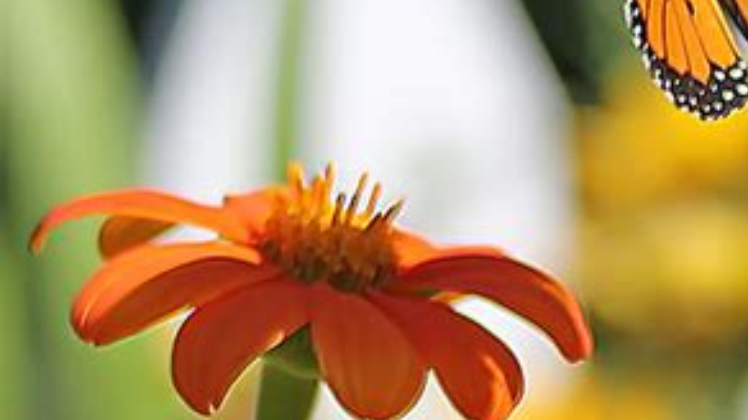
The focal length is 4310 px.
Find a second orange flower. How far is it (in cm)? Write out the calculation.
Location: (313, 293)
Edge pixels: (32, 242), (590, 344)
Span in pixels = sqrt((590 - 32)^2 + (344 - 242)^2) = 567 px
Real span: about 6.3 cm
Depth = focal length * real span / span in pixels = 4310 * 6.3 / 567 = 47.9 cm
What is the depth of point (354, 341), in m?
0.47
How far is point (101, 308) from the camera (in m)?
0.46
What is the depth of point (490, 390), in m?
0.47
